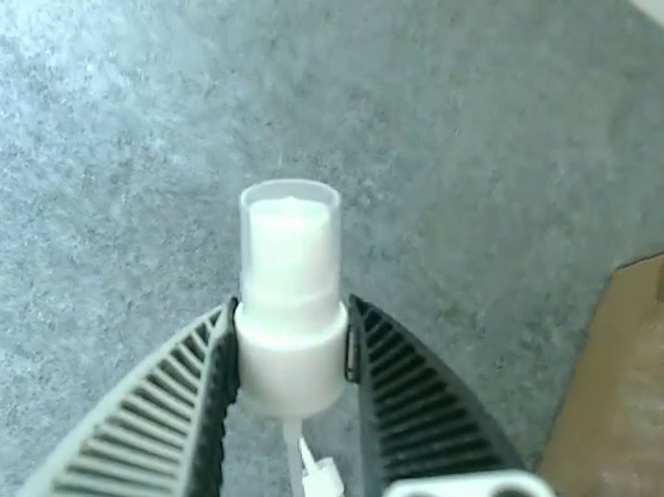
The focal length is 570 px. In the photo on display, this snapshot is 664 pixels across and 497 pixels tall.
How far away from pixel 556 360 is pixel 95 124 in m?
0.299

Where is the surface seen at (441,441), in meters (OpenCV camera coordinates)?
(0.017, 0.030, 0.090)

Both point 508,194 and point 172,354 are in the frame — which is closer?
point 172,354

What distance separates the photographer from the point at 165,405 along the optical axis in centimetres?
9.7

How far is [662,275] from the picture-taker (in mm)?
323

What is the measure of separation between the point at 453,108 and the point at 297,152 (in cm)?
10.8

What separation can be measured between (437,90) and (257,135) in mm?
122

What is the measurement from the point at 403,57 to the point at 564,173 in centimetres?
12.8

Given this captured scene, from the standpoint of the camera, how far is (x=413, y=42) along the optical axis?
1.258ft

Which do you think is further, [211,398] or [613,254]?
[613,254]

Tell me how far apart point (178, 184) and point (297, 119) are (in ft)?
0.274

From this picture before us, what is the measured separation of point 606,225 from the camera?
36.4cm

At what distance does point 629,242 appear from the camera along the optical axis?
0.363m

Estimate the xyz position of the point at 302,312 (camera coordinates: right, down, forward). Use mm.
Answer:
(-6, 13, 117)

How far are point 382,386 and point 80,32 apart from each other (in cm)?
33.3

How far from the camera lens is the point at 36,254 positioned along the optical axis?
307mm

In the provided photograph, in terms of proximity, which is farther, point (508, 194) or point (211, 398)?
point (508, 194)

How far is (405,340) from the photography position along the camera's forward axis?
117 millimetres

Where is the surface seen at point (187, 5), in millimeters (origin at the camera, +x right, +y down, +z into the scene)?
(-92, -155, 366)

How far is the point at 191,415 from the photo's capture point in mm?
95

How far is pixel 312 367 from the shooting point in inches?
4.75
